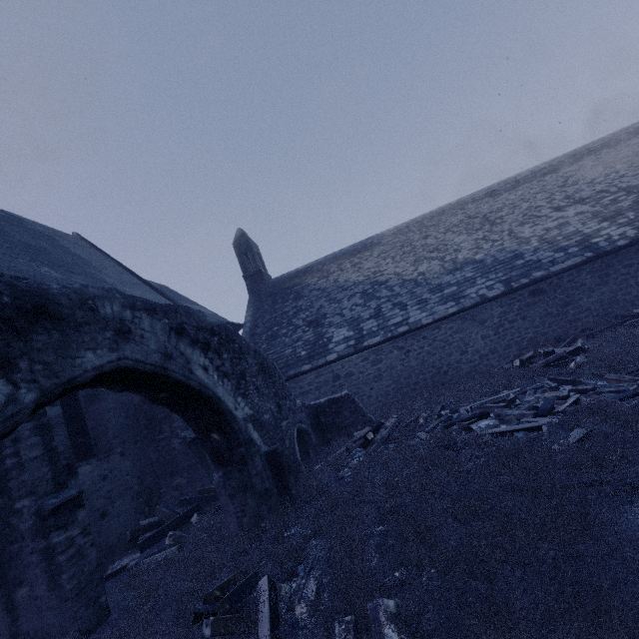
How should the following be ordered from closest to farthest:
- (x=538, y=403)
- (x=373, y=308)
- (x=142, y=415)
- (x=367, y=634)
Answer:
(x=367, y=634), (x=538, y=403), (x=142, y=415), (x=373, y=308)

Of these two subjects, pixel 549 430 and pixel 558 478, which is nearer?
pixel 558 478

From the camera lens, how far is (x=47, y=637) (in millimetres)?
5145

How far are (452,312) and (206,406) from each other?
32.4 ft

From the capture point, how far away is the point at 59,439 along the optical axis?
292 inches

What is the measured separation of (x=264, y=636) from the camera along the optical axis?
3217 mm

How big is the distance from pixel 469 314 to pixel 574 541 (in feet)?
33.5

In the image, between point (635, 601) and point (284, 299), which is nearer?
point (635, 601)

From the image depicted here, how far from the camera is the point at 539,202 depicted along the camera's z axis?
15953mm

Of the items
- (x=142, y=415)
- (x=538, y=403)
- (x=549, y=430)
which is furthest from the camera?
(x=142, y=415)

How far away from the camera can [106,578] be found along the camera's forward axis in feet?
23.5

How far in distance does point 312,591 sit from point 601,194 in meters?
19.0

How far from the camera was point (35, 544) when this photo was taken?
5328mm

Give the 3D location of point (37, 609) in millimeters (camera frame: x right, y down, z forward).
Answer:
(-4604, 4734, 5215)

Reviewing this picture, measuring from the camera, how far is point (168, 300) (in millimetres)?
15336

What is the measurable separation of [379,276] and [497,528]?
536 inches

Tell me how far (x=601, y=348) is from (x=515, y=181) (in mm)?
13417

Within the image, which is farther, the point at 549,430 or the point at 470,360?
the point at 470,360

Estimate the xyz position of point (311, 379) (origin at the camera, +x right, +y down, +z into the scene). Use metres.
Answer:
(-0.35, 2.49, 13.20)

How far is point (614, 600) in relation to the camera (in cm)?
239

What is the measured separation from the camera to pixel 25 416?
307 centimetres

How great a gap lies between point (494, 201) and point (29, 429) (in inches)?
830

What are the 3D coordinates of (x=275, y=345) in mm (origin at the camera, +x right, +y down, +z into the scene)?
(-2100, 1251, 15102)
